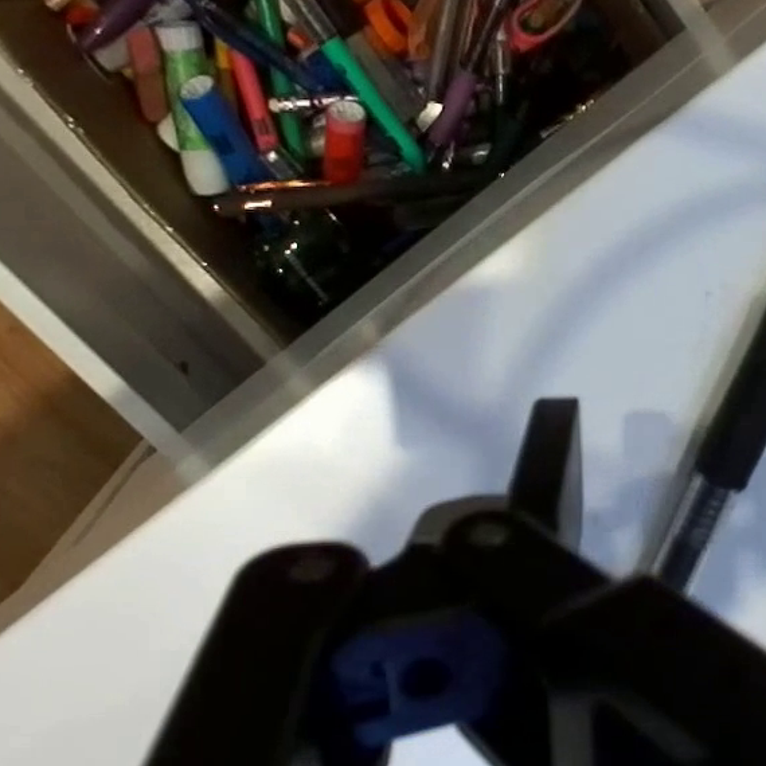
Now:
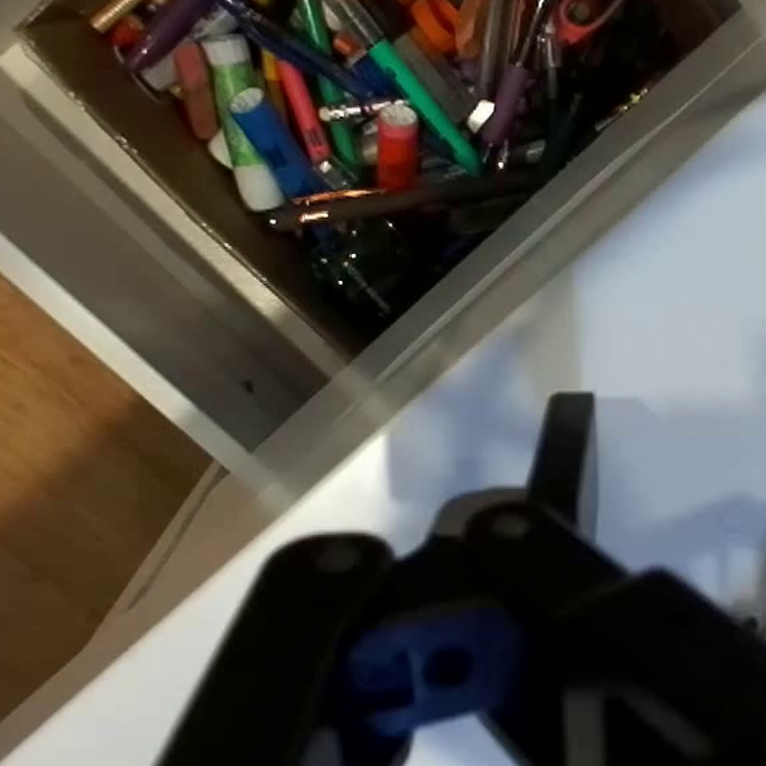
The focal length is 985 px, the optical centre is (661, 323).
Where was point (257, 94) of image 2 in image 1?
[207, 82]
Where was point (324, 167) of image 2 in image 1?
[271, 156]
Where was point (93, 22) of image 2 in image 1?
[47, 0]
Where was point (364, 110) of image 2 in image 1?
[314, 104]
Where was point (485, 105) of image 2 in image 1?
[434, 106]
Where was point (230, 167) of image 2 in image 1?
[177, 150]
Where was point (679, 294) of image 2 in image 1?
[565, 311]
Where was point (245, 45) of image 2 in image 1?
[198, 32]
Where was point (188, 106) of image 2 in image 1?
[139, 89]
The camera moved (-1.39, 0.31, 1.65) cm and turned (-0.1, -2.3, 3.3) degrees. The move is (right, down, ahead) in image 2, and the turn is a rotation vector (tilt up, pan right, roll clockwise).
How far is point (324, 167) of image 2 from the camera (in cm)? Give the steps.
Same point in image 1: (271, 156)
Lens distortion: small
Without the rotation = (271, 156) rotated by (0.1, 2.3, -3.3) degrees = (307, 178)
Shift in x = 307 - 324 = -17 px
Pixels from centre = 307 - 661 = -354 px
Depth = (focal length * move right - pixels from centre * move ahead) / shift = (985 * (-1.39) - (-354) * 1.65) / (-17) = (-1369.15 - (-584.1)) / (-17) = -785.05 / (-17) = 46.2 cm
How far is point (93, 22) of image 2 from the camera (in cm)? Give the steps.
Same point in image 1: (47, 0)
Lens distortion: small
Without the rotation = (47, 0) rotated by (0.1, 2.3, -3.3) degrees = (83, 40)
Shift in y = 40 - 22 = 18 px
Pixels from centre = 40 - 323 = -283 px
Depth = (focal length * move down - pixels from centre * move ahead) / shift = (985 * 0.31 - (-283) * 1.65) / 18 = (305.35 - (-466.95)) / 18 = 772.3 / 18 = 42.9 cm
